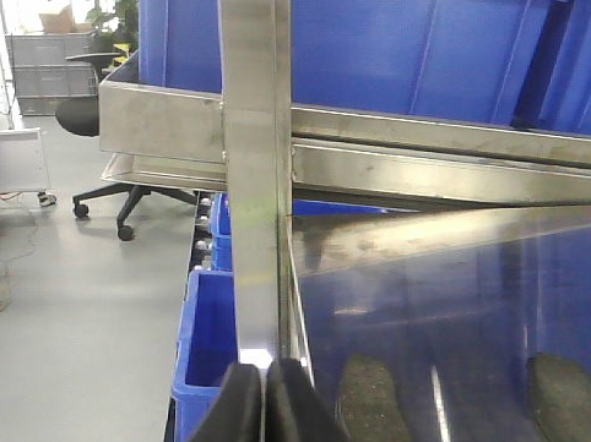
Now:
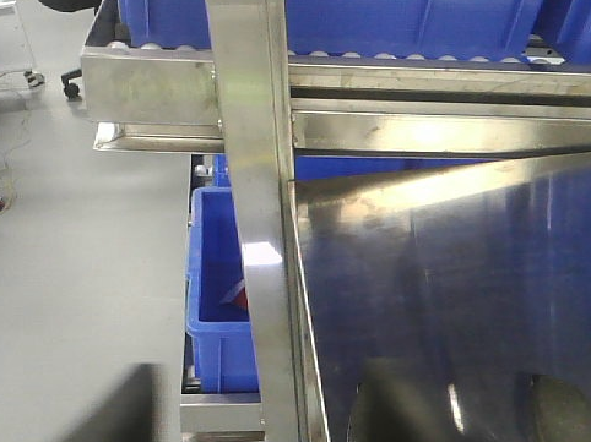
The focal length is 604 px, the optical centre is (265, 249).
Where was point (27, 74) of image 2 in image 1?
[40, 194]
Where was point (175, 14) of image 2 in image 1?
[191, 67]
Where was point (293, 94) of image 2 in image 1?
[294, 134]
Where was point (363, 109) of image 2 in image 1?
[359, 149]
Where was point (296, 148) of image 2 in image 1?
[294, 183]
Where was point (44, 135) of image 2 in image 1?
[48, 247]
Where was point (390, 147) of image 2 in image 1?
[384, 188]
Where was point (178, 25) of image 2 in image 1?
[192, 77]
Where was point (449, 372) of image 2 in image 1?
[443, 354]
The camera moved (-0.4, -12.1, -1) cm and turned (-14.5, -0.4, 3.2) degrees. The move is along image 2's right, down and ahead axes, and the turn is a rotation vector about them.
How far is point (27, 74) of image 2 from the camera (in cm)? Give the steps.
In image 1: (40, 194)
Lens distortion: small
Without the rotation = (40, 194) rotated by (14.5, 0.4, -3.2) degrees = (25, 47)
Parallax in y = 47 - 74 = -27 px
Pixels from centre = 47 - 249 = -202 px
Depth = (focal length · move down - pixels from centre · move ahead) / parallax = (604 · (-12.1) - (-202) · (-1)) / (-27) = (-7308.4 - 202) / (-27) = -7510.4 / (-27) = 278.2 cm
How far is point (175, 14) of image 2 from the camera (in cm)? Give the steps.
In image 1: (191, 67)
Lens distortion: small
Without the rotation = (191, 67) rotated by (14.5, 0.4, -3.2) degrees = (171, -112)
Parallax in y = -112 - 14 = -126 px
Pixels from centre = -112 - 249 = -361 px
Depth = (focal length · move down - pixels from centre · move ahead) / parallax = (604 · (-12.1) - (-361) · (-1)) / (-126) = (-7308.4 - 361) / (-126) = -7669.4 / (-126) = 60.9 cm
